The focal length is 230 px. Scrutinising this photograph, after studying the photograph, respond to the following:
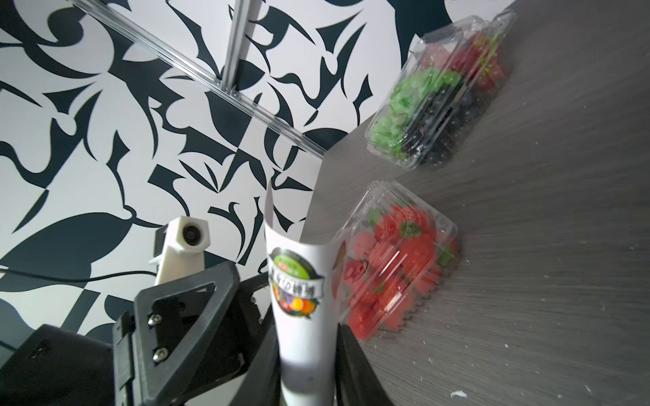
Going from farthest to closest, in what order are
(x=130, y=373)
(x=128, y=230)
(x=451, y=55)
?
(x=128, y=230) → (x=451, y=55) → (x=130, y=373)

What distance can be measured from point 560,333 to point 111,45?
1.037m

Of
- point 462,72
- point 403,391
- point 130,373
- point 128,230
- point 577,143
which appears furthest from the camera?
point 128,230

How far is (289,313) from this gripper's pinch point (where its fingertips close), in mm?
39

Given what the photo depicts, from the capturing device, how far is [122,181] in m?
0.595

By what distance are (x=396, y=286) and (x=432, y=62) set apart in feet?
1.072

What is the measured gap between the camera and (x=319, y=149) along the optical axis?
88.9cm

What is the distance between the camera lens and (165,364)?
132 mm

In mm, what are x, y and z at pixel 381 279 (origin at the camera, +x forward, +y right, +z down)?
(287, 86, 88)

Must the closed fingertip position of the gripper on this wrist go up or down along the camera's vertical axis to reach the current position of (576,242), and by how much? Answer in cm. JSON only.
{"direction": "up", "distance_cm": 2.1}

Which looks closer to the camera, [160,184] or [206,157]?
[160,184]

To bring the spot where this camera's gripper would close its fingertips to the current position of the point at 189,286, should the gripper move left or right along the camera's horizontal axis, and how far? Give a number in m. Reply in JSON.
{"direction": "left", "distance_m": 0.082}

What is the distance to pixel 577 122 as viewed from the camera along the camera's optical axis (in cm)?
22.7

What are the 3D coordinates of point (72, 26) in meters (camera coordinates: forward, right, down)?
(0.609, -0.647, -0.450)

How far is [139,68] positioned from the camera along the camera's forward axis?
66.6cm

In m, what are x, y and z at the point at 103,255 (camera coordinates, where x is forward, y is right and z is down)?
(0.549, -0.507, 0.113)

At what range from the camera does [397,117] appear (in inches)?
14.69

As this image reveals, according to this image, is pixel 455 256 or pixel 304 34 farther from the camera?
pixel 304 34

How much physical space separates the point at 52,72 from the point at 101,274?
0.492 metres

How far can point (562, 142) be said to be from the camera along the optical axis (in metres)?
0.232

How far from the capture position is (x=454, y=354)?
239mm

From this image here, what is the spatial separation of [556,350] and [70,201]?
85.9 centimetres

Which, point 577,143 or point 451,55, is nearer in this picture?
point 577,143

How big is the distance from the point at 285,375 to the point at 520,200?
0.962ft

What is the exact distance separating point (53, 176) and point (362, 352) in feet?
2.578

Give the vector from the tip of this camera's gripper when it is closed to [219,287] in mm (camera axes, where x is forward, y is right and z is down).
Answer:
(45, -58, -3)

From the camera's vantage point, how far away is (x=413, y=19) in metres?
0.452
